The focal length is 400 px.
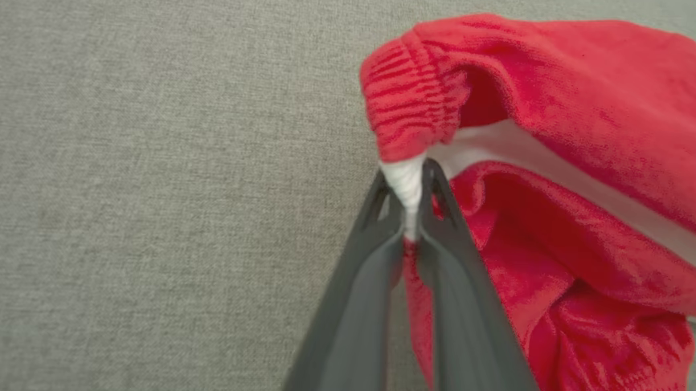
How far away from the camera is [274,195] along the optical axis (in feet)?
0.53

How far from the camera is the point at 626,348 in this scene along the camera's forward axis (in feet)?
0.41

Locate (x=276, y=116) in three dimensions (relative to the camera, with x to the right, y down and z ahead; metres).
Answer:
(-0.031, -0.036, 0.179)

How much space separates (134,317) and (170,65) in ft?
0.36

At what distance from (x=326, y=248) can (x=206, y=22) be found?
0.446 feet

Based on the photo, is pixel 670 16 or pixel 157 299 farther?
pixel 670 16

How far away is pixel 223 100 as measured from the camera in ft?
0.59

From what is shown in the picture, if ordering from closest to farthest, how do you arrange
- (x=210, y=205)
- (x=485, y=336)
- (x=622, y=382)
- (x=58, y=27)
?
1. (x=485, y=336)
2. (x=622, y=382)
3. (x=210, y=205)
4. (x=58, y=27)

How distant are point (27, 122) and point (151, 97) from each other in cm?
4.6

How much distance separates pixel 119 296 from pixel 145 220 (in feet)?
0.09

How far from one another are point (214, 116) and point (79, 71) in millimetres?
64

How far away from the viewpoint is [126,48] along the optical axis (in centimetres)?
18.9

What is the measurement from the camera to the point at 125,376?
0.442 ft

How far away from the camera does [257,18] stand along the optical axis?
8.17 inches

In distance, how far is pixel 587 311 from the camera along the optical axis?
0.441 feet

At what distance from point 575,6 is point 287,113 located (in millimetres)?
236

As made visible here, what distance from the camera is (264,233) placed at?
0.510ft

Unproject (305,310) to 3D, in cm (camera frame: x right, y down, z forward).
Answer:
(-1.4, 4.0, 14.6)

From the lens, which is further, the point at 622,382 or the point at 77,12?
the point at 77,12

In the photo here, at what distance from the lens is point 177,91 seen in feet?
0.59

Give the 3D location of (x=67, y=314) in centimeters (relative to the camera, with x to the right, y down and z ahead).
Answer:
(-8.9, 3.8, 13.9)

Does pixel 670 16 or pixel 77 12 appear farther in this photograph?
pixel 670 16

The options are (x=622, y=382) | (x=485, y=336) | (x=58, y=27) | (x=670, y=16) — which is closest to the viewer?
(x=485, y=336)
